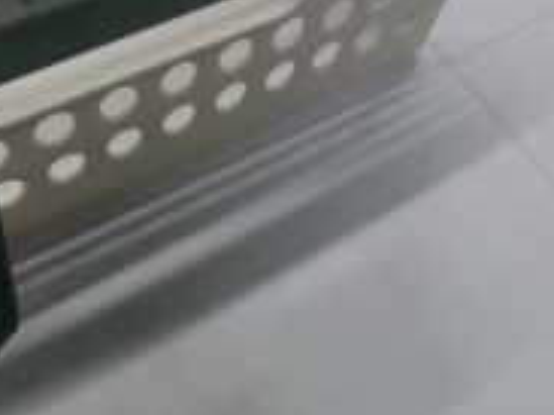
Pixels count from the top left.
closest to cam between the point at 452,40 and the point at 416,177?
the point at 416,177
how far the point at 343,219 from the point at 416,177
2.6 cm
Identify the one closer to the camera: the point at 280,37 or the point at 458,98.
the point at 280,37
the depth at the point at 343,219?
17.7 cm
What's the z-distance of the point at 7,307 from the camera?
8.6 cm
How distant is the point at 452,40 from the point at 280,37?
8.2 cm
how far the point at 458,98 from the point at 7,307
15.6 cm
What's the distance to the point at 80,213 from the camera position?
16.7 cm
